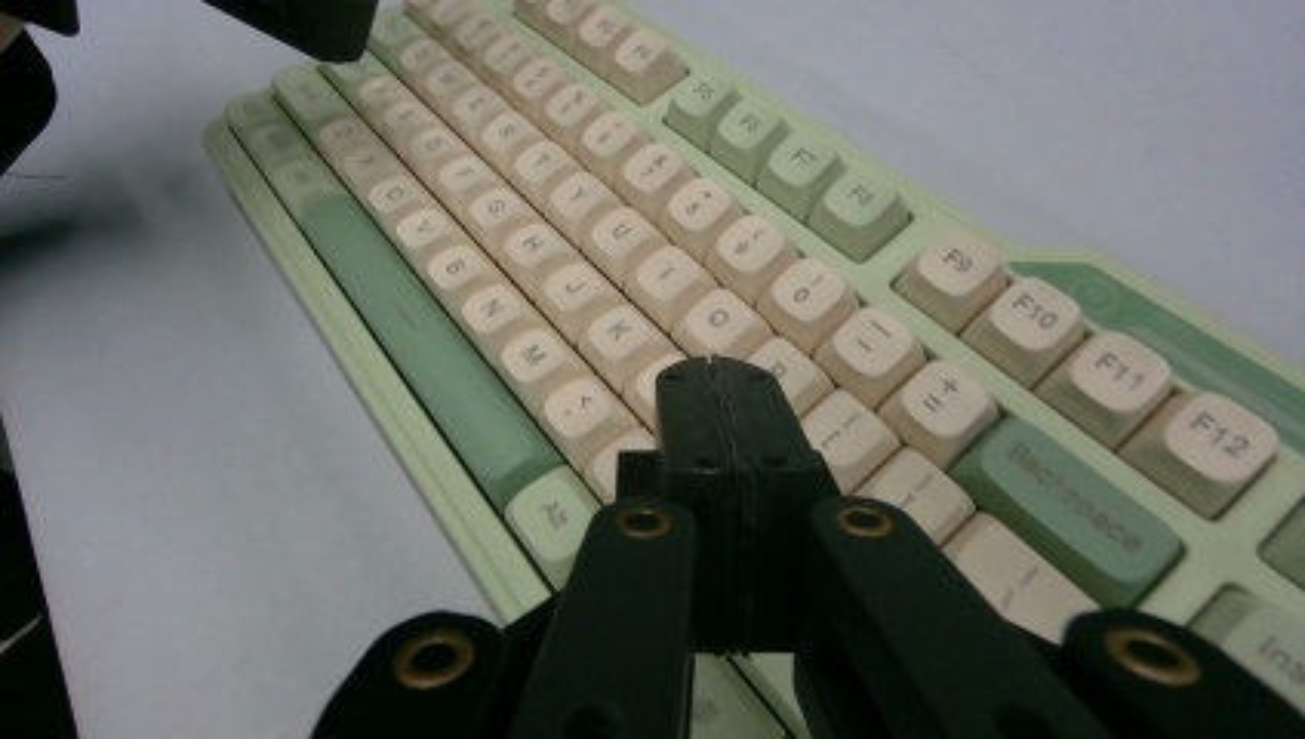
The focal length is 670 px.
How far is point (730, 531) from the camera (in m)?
0.074
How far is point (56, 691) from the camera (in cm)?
17.1
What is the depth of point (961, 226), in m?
0.161
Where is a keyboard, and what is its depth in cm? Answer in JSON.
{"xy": [555, 214], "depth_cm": 18.3}
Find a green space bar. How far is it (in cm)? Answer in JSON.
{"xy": [506, 451], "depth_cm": 14.9}
